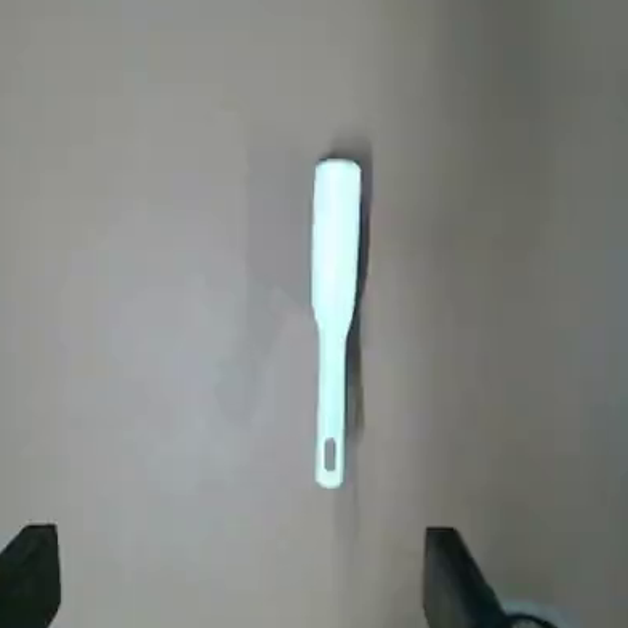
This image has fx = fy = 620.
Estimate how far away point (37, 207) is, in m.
0.593
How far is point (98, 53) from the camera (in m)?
0.564
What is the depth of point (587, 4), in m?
0.526
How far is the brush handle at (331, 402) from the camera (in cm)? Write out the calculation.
Physical size ~ 12.8 cm
Endpoints: (329, 487), (333, 339)
Apparent size = sqrt((333 - 329)**2 + (487 - 339)**2) = 148 px
Depth = focal length * physical size / apparent size = 620 * 12.8 / 148 = 53.6 cm
